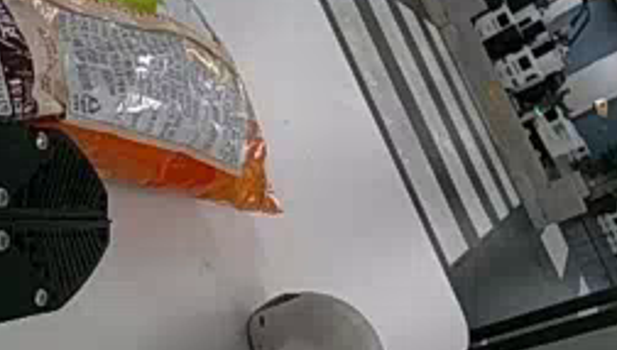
- Say the depth of the spot at pixel (297, 18). Don't use digits.
- Fifty-eight centimetres
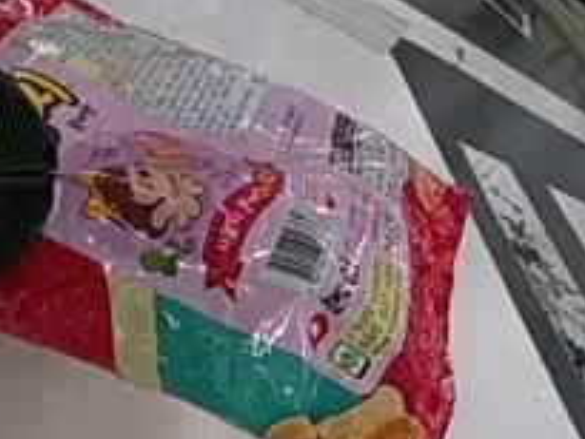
- Say the depth of the spot at pixel (546, 104). Don't use digits.
- Four hundred fifty-eight centimetres
